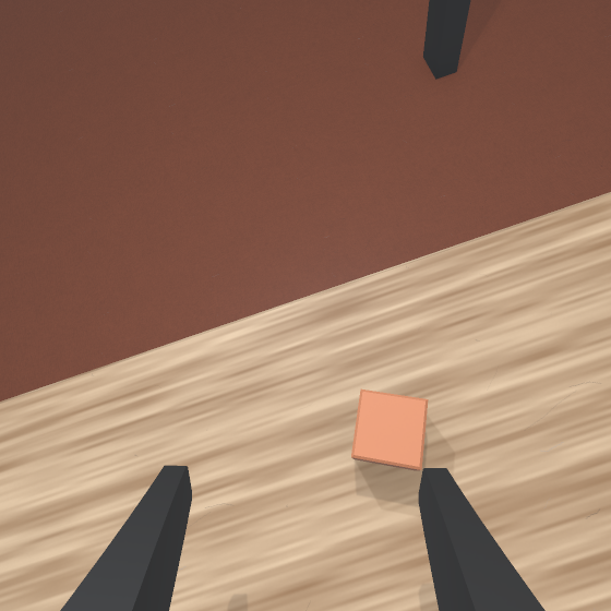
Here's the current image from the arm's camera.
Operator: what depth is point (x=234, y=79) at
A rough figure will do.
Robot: 1.42m
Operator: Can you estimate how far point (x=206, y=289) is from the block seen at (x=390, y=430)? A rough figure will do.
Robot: 1.05m
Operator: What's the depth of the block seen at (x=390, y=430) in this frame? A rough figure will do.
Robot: 0.17m
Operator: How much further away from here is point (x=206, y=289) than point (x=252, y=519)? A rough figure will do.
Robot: 0.98m
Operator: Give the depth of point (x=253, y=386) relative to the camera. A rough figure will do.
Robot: 0.21m
